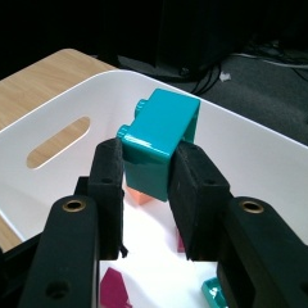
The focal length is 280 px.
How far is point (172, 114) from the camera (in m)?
0.12
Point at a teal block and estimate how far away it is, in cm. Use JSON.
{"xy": [158, 143], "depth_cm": 10.0}
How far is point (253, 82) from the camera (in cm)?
165.3
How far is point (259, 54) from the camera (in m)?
1.85
